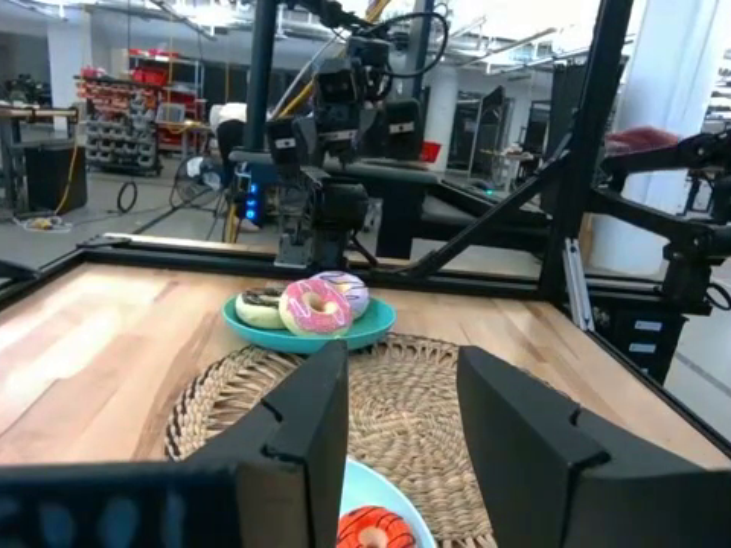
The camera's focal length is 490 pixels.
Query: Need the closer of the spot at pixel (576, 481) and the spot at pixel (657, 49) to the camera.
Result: spot at pixel (576, 481)
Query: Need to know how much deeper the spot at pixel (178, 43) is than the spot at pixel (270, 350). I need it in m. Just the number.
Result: 3.70
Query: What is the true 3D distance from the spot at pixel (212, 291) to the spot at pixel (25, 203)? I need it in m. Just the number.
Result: 3.55
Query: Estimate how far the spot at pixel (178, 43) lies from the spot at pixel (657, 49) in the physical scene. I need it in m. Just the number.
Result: 3.56
